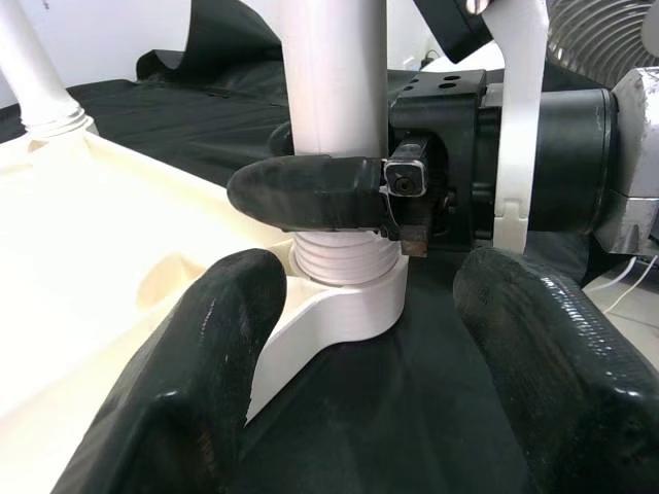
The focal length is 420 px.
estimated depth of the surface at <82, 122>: 332 millimeters
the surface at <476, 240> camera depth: 138 millimeters
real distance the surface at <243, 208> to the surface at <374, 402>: 89 millimeters
